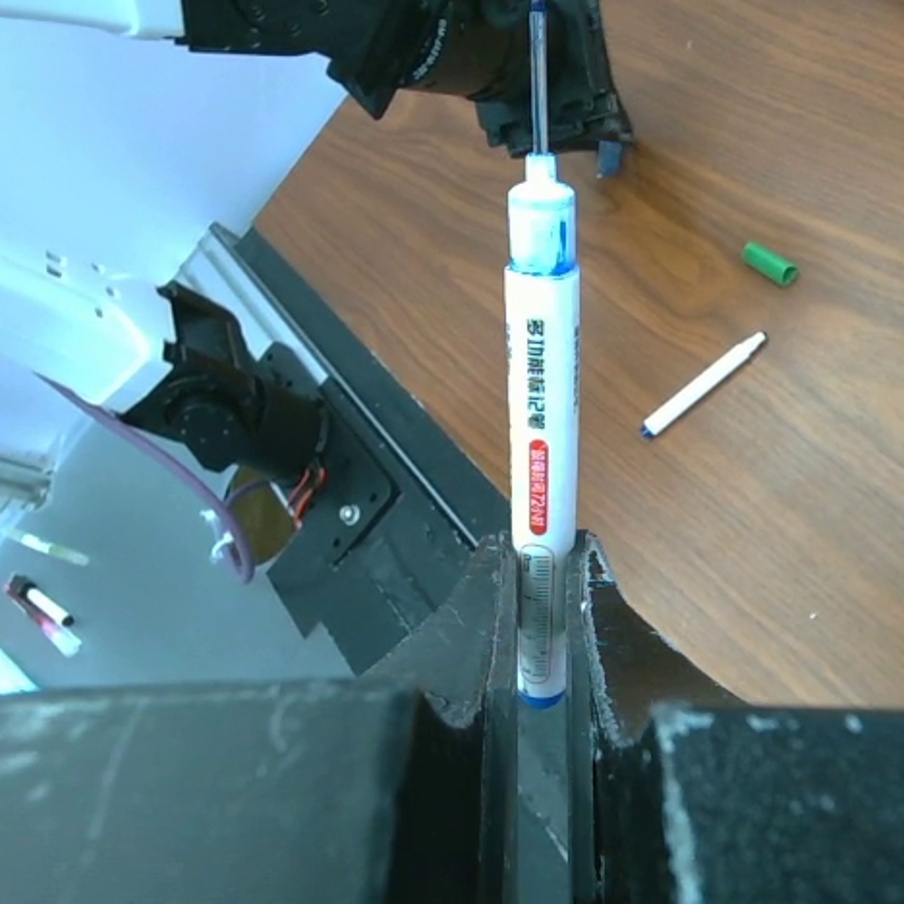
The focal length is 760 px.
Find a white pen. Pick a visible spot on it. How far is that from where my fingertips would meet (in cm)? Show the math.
Where the fingertips would meet: pixel (543, 553), depth ~ 14.9 cm
White pen: pixel (748, 348), depth ~ 40.6 cm
Ahead = object depth - fingertip depth = 40.6 - 14.9 = 25.7 cm
Right of the fingertips ~ 10.7 cm
Down from the fingertips ~ -7.9 cm
Straight-line distance = sqrt(ahead**2 + right**2 + down**2) = sqrt(25.7**2 + 10.7**2 + (-7.9)**2) = 28.9 cm
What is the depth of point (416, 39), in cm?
31.9
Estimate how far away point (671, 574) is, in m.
0.397
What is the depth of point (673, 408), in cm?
41.6
